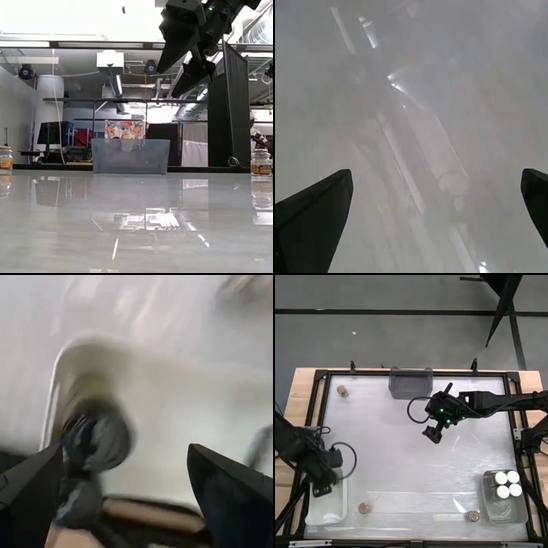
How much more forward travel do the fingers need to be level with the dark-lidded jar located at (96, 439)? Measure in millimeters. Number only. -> 83
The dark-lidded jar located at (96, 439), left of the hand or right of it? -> left
